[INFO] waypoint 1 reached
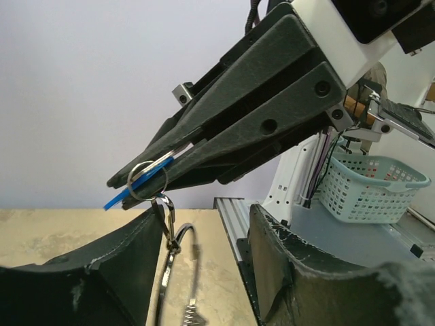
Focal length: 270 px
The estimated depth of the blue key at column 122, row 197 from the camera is 12.1cm.
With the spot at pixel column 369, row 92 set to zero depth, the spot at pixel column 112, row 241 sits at -54.0cm.
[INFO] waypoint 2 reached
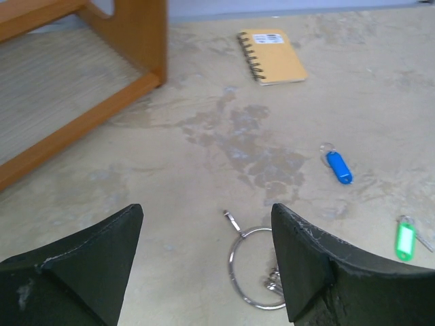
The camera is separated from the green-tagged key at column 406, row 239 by 32.4cm.
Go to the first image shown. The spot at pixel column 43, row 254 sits 55.6cm from the camera.
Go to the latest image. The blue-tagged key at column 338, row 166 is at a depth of 34.7cm.
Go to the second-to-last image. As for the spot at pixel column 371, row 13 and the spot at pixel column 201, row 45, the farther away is the spot at pixel column 201, row 45.
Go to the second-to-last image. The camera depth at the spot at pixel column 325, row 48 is 13.4cm.
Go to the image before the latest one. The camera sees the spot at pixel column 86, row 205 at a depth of 75.5cm.
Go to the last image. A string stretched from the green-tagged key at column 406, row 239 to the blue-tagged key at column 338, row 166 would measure 12.0cm.
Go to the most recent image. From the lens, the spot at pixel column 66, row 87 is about 32.8cm away.
